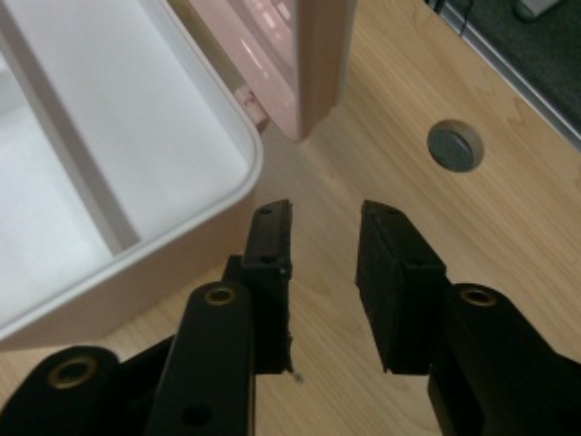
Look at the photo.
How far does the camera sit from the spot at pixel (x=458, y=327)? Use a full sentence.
The camera's distance to the spot at pixel (x=458, y=327) comes out to 6.4cm.
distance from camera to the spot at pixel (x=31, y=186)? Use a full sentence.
The camera's distance to the spot at pixel (x=31, y=186) comes out to 18.8cm.
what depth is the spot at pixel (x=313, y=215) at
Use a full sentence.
Seen from the camera, the spot at pixel (x=313, y=215) lies at a depth of 30.4cm.
